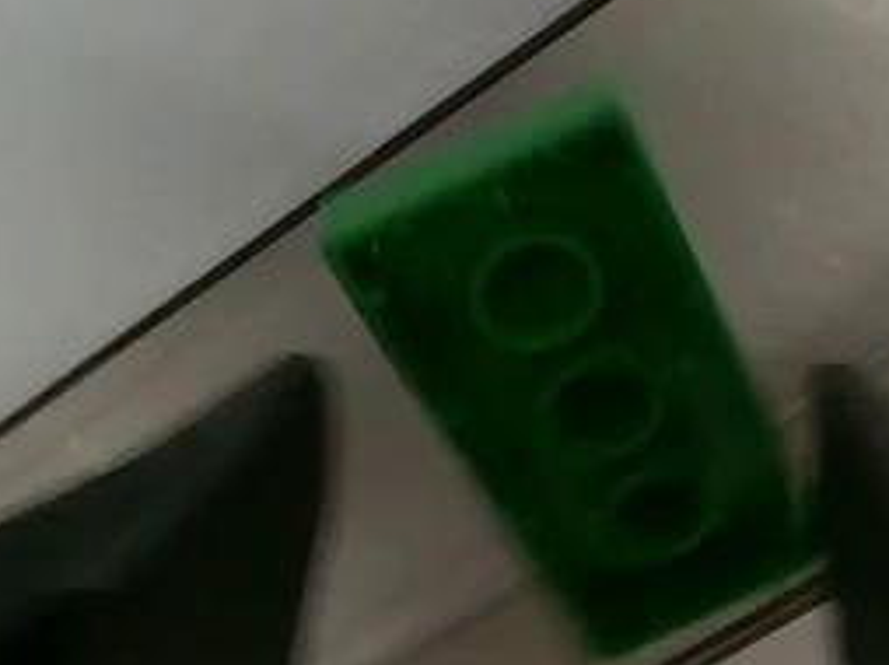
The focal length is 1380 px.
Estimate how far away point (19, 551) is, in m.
0.091
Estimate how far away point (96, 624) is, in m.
0.083
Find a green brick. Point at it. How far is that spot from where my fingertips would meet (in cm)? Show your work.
Where the fingertips would meet: at (568, 392), depth ≈ 14.9 cm
Green brick: at (565, 365), depth ≈ 14.8 cm
Forward = object depth - fingertip depth = 14.8 - 14.9 = -0.1 cm
Right of the fingertips ≈ 0.0 cm
Down from the fingertips ≈ -0.3 cm
Straight-line distance = √(forward² + right² + down²) = √((-0.1)² + 0.0² + (-0.3)²) = 0.3 cm
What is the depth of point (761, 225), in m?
0.226
